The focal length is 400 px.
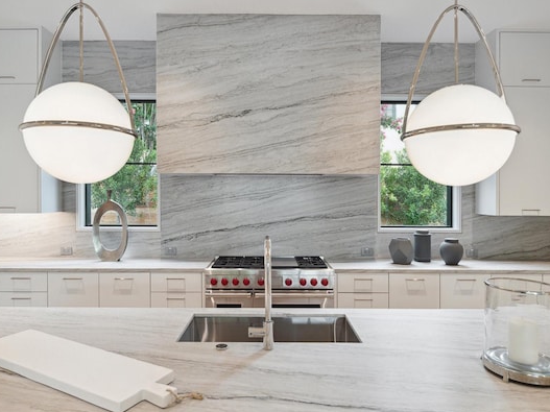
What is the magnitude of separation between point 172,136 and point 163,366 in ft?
7.11

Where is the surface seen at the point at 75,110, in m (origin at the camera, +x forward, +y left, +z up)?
(1.13, 0.57, 0.27)

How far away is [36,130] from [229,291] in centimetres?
200

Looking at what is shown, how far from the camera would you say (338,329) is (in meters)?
1.81

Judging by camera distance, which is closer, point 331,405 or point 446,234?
point 331,405

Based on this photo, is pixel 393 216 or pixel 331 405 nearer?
pixel 331 405

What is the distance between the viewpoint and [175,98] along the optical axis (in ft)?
10.2

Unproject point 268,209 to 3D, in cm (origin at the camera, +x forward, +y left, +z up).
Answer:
(358, 6, -3)

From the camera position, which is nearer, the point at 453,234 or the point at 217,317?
the point at 217,317

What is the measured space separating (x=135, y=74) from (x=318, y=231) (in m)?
2.19

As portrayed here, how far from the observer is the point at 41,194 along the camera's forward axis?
3234mm

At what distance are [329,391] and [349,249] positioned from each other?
252cm

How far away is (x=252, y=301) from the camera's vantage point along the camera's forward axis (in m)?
2.90

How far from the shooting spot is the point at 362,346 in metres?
1.45

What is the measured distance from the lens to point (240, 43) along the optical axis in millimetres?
3112

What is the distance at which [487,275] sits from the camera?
3.01 meters

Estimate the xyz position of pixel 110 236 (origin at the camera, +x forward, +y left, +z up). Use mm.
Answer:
(3588, 1498, -275)

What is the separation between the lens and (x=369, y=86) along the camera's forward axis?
3.13 metres

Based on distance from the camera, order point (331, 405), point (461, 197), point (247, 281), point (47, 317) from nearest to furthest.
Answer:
point (331, 405) < point (47, 317) < point (247, 281) < point (461, 197)

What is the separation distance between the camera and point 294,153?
3121 millimetres

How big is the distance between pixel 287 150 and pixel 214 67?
0.87 m

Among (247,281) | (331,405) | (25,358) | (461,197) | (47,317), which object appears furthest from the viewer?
(461,197)

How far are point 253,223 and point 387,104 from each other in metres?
1.68
